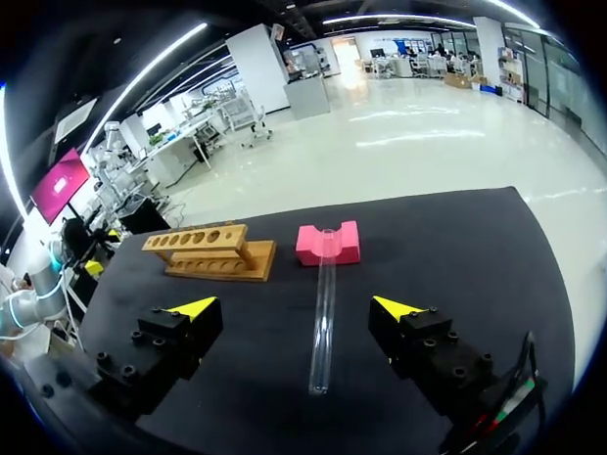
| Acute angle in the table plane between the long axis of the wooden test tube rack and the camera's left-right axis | 7 degrees |
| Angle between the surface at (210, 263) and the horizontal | 5 degrees |
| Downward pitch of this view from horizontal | 43 degrees |
